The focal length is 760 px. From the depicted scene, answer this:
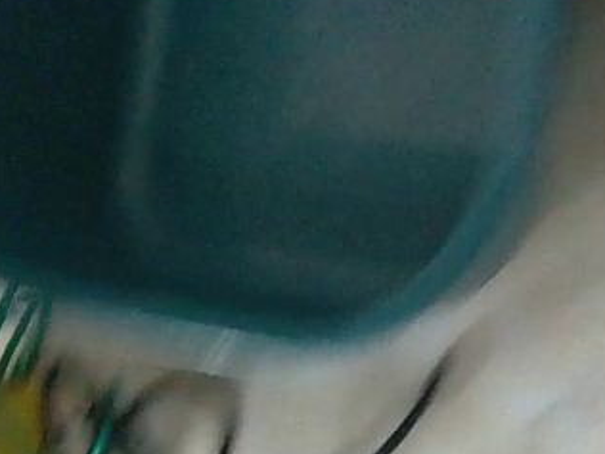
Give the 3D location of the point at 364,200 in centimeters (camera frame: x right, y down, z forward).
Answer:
(1.8, -0.7, 21.4)

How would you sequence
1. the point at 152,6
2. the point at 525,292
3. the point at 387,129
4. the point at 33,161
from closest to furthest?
the point at 525,292, the point at 387,129, the point at 33,161, the point at 152,6

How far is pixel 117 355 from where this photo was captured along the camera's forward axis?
0.848 ft

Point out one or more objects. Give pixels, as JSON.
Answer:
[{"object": "black cable strand", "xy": [391, 443]}]

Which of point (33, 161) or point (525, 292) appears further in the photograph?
point (33, 161)

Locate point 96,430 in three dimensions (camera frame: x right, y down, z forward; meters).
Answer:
(-0.069, 0.069, 0.258)

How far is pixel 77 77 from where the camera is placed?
24.8cm

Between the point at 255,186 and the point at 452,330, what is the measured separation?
0.08 metres

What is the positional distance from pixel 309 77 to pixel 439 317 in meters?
0.08

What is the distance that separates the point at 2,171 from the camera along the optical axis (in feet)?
0.74

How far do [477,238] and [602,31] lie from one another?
0.272 feet

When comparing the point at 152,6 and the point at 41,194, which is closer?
the point at 41,194

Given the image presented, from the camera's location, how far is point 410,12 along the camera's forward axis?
0.21 m

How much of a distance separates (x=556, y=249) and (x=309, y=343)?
75 millimetres

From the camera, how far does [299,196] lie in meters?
0.23

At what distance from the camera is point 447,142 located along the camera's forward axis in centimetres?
20.2

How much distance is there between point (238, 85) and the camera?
24.2 centimetres

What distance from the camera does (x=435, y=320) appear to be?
0.20m
